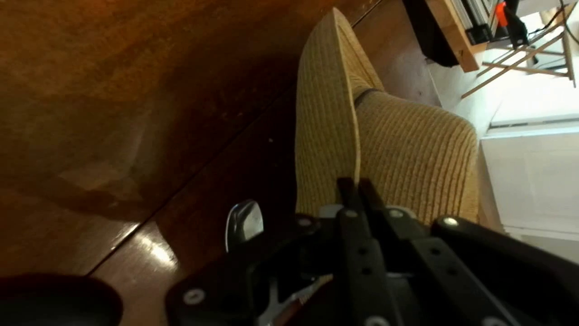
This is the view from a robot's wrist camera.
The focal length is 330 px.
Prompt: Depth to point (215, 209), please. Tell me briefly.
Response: Its depth is about 28.3cm.

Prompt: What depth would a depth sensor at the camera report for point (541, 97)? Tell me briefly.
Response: The camera is 265.2cm from point (541, 97).

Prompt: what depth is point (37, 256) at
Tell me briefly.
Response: It's 20.7cm away.

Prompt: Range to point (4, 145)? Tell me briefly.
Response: It's about 19.9cm away.

